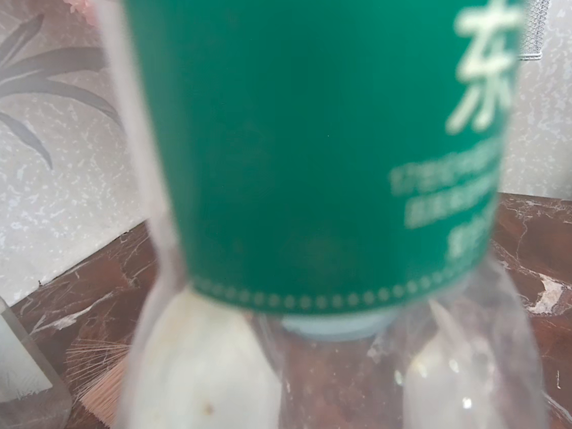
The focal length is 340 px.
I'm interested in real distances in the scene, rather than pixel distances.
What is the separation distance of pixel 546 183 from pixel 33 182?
81.6 centimetres

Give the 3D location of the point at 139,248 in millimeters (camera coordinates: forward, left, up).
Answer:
(577, 220, -47)

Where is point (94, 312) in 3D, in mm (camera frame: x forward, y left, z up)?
(471, 229, -112)

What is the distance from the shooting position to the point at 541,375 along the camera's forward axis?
275 millimetres

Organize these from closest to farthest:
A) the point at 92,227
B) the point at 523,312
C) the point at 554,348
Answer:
the point at 554,348
the point at 523,312
the point at 92,227

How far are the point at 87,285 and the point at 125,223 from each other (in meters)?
0.174

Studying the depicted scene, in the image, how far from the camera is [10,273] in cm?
54.7

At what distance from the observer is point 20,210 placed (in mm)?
545

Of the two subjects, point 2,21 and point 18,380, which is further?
point 2,21

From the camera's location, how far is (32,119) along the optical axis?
1.778ft

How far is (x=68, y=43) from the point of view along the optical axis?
0.563 meters

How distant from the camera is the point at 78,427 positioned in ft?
1.124

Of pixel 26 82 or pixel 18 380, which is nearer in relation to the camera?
pixel 18 380

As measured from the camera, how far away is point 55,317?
47.9 cm

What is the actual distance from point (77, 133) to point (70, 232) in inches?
5.76

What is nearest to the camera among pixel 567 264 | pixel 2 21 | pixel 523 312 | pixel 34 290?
pixel 523 312

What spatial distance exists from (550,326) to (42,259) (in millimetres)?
676

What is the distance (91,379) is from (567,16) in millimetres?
725

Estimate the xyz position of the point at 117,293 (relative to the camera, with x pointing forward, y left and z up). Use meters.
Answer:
(0.493, 0.213, -0.095)

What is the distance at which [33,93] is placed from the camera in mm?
537

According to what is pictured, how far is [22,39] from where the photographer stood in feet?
1.695

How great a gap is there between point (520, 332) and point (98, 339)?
454mm
